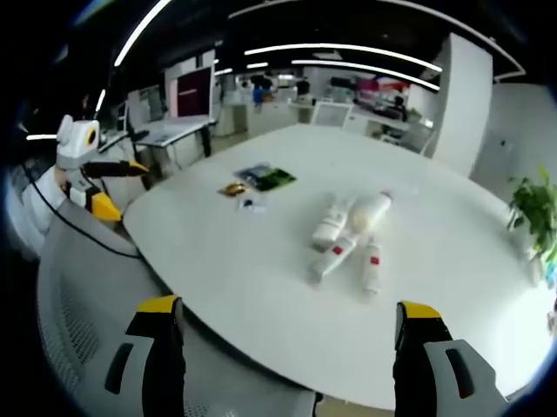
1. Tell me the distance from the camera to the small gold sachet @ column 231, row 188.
18.1 inches
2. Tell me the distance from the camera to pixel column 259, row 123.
107.9 inches
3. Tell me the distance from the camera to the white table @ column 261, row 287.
10.1 inches
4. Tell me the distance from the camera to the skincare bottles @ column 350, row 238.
11.9 inches
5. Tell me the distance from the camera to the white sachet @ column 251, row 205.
15.9 inches
